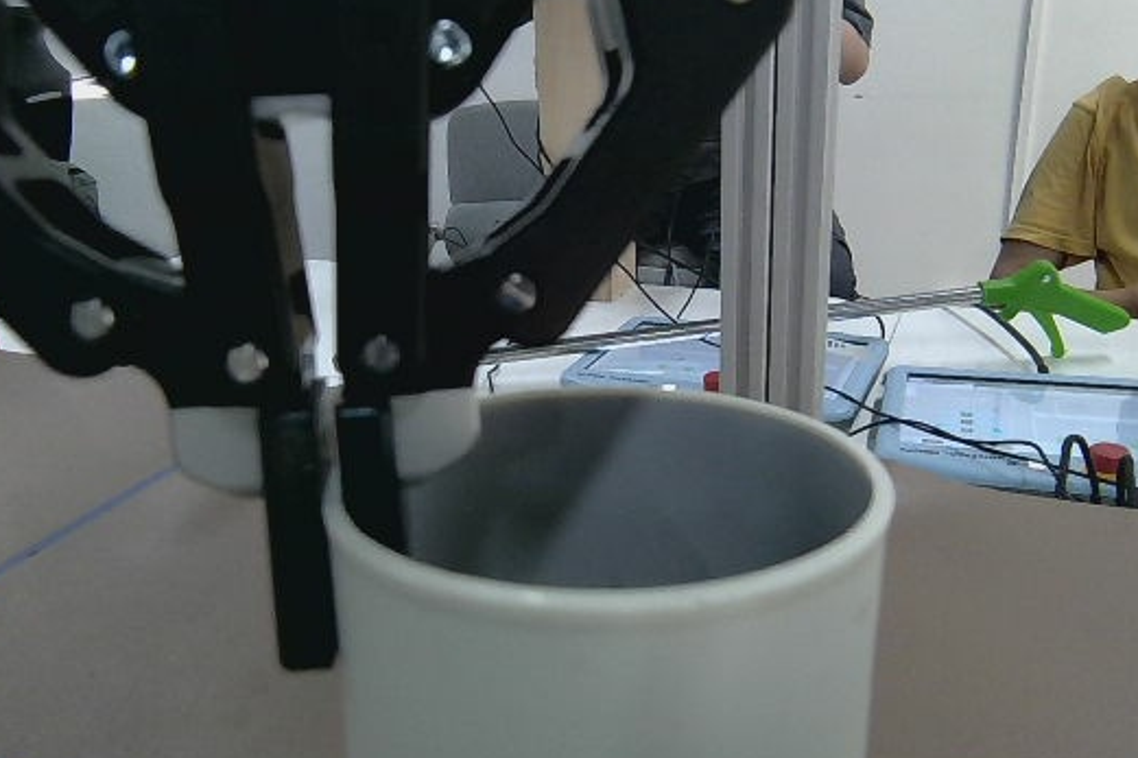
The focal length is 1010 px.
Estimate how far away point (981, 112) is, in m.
2.301
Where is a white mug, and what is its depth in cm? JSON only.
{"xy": [612, 649], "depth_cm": 11.2}
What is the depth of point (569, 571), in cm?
19.9
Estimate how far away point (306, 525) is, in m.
0.140
